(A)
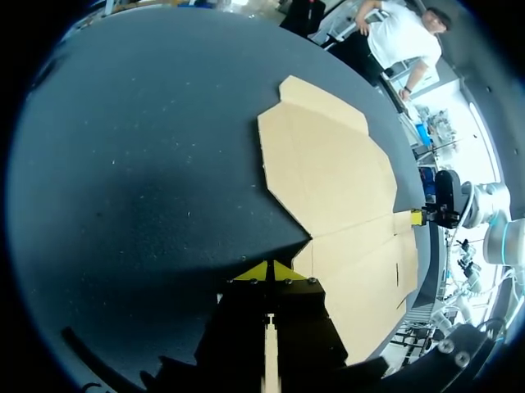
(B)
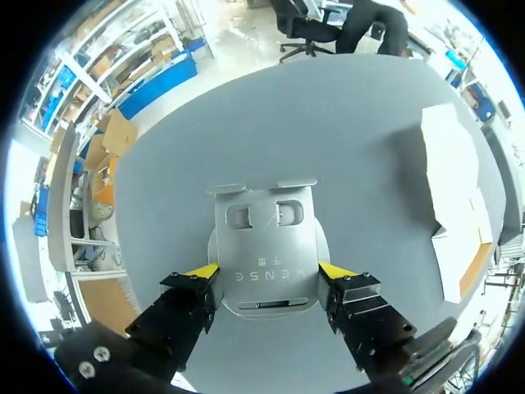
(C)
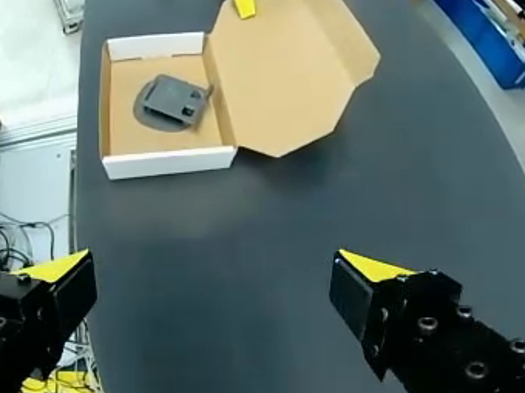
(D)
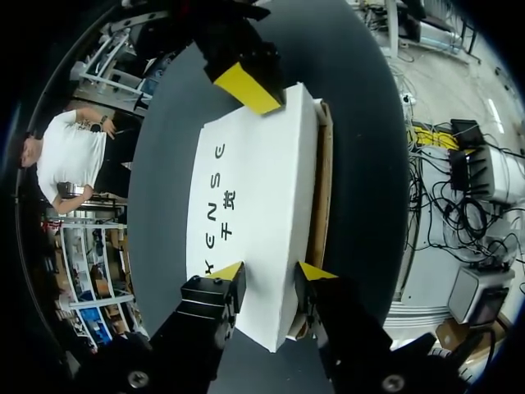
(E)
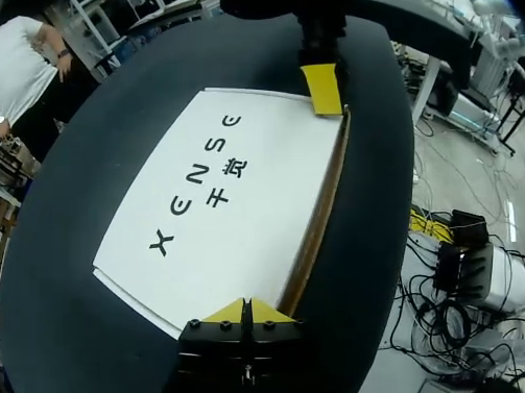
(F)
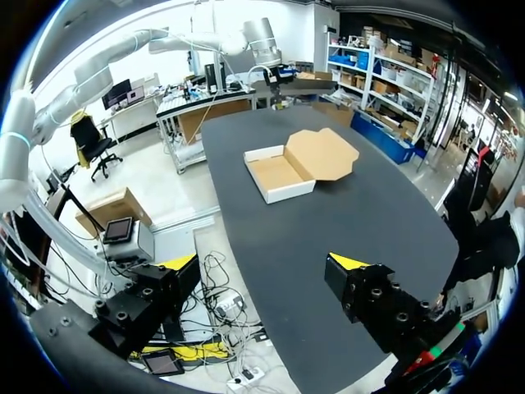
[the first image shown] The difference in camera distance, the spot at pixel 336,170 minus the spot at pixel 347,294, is 26 millimeters.
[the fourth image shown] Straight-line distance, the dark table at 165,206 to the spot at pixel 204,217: 208 millimeters.
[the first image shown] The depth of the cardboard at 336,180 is 161 millimeters.
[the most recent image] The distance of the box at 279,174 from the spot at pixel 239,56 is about 3157 millimeters.
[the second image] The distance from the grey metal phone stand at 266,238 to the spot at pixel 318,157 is 176 millimeters.
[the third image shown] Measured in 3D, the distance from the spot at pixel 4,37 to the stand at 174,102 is 1886 millimeters.
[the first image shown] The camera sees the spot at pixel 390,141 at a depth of 327 millimeters.
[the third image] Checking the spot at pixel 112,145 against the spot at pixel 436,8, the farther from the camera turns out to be the spot at pixel 436,8.
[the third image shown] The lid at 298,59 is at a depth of 341 millimeters.
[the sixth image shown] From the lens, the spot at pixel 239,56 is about 2368 millimeters away.
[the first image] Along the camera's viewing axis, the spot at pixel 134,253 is 76 millimeters out.
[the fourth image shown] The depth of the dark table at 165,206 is 302 millimeters.
